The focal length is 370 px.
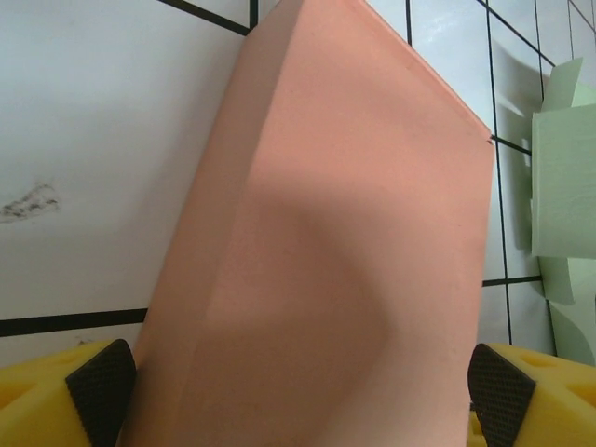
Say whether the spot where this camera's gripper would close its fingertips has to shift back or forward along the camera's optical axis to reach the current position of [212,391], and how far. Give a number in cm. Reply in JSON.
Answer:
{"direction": "back", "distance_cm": 1.9}

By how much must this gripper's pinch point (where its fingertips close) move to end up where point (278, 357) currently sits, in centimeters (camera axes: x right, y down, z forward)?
(-0.5, -0.4, -1.0)

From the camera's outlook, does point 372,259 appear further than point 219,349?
Yes

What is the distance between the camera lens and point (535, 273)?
279 mm

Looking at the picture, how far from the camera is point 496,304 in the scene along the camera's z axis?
0.238m

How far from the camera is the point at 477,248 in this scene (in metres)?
0.139

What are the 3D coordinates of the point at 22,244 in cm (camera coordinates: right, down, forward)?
(-6.7, 0.5, 9.0)

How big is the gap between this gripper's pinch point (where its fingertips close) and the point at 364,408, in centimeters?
2.2

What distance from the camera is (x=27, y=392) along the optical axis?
0.067 m

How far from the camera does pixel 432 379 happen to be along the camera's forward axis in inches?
4.53

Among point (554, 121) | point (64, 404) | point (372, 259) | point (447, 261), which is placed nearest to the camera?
point (64, 404)

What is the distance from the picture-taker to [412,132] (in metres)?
0.121

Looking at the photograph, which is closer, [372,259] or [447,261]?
[372,259]

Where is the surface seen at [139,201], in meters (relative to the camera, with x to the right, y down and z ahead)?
(-0.046, -0.007, 0.107)

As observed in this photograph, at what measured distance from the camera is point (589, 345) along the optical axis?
272 millimetres

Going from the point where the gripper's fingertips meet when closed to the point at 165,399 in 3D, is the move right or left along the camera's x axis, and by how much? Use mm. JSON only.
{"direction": "left", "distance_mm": 29}

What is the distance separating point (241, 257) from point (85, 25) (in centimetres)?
8.2

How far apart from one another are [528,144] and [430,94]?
0.708 feet

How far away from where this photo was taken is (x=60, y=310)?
0.306ft

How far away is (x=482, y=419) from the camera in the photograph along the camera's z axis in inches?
3.46

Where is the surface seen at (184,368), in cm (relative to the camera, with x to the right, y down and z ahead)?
(-2.2, 2.9, 7.4)

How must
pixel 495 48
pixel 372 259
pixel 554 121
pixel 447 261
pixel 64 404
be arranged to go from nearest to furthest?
1. pixel 64 404
2. pixel 372 259
3. pixel 447 261
4. pixel 554 121
5. pixel 495 48

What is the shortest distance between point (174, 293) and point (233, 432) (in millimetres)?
36

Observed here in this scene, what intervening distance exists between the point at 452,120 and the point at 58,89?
128 mm

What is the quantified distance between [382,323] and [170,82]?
0.322 ft

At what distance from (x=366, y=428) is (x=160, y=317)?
62 mm
